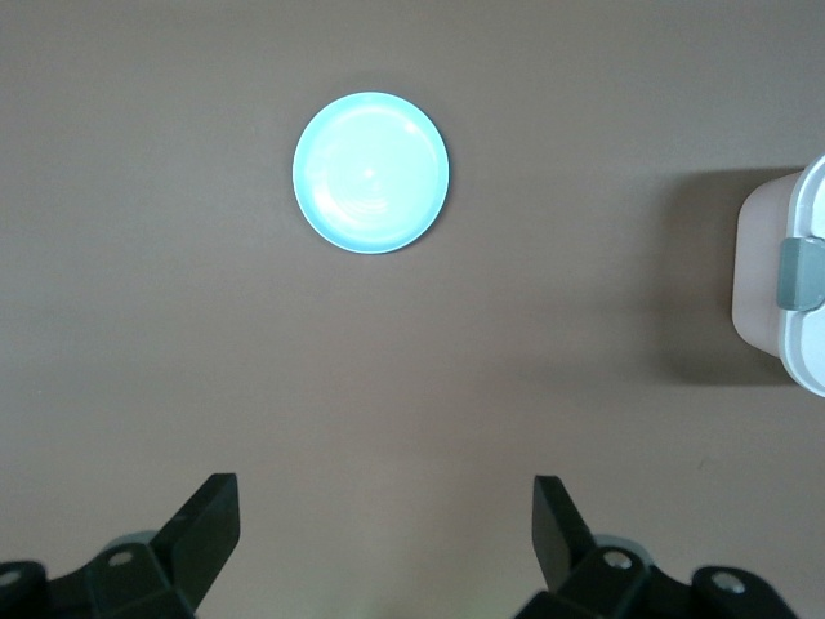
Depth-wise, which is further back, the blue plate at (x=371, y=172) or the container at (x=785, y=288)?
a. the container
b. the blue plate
b.
